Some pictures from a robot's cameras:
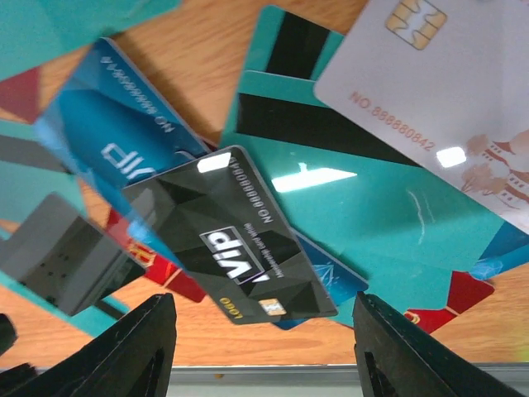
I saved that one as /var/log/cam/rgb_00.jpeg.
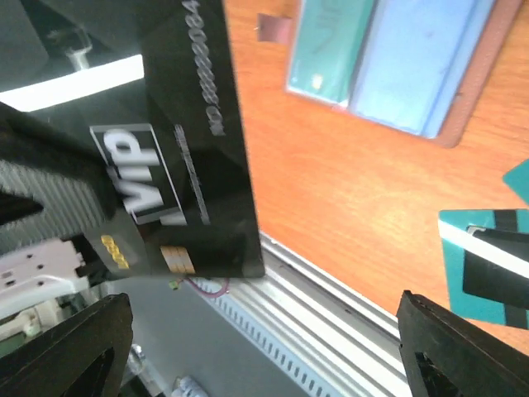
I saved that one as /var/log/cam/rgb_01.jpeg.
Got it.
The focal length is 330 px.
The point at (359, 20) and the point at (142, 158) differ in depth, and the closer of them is the point at (142, 158).
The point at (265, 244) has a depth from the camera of 38.1 cm.
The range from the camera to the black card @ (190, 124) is 6.7 cm.
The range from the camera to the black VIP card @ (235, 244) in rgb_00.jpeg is 12.3 cm.
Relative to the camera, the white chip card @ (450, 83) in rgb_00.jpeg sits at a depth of 8.0 cm.
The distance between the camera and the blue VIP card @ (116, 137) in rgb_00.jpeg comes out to 10.8 cm.
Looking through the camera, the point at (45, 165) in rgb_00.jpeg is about 12.6 cm away.
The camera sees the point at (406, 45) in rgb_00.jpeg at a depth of 7.8 cm.
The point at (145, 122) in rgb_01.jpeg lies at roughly 6.8 cm from the camera.
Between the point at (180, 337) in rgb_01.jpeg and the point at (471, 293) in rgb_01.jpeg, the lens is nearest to the point at (471, 293) in rgb_01.jpeg.
